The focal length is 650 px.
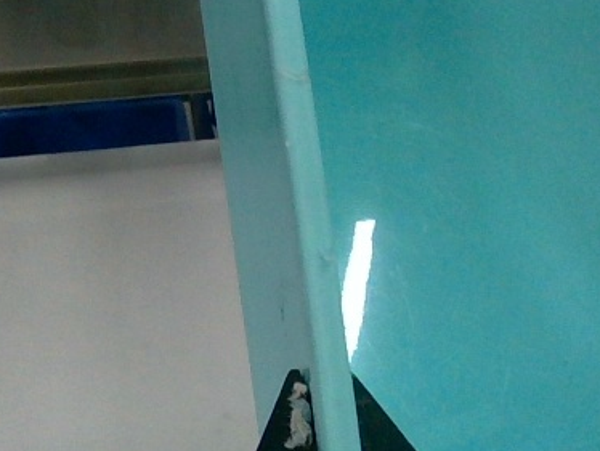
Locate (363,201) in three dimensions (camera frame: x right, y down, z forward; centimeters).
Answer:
(1.7, -0.7, 18.2)

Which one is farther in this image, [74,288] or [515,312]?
[74,288]

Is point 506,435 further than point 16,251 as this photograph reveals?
No

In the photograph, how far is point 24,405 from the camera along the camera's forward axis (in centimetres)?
43.8

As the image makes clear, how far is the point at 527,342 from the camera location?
18.6 cm

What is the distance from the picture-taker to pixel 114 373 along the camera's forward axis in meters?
0.458

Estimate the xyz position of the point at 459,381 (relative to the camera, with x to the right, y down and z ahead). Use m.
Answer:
(0.044, 0.043, 0.179)

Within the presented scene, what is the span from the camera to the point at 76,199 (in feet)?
1.914

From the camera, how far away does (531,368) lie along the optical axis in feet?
0.607

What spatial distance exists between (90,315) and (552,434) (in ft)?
1.267

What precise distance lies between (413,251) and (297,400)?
0.359 ft

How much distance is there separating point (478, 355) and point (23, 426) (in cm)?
35.8

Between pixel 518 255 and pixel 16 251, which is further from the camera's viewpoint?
pixel 16 251

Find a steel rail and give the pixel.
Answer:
[76,39]

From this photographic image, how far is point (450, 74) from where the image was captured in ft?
0.635

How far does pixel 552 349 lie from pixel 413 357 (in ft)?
0.140

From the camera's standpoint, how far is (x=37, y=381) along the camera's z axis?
0.450 meters

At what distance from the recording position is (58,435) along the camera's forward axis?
425 mm
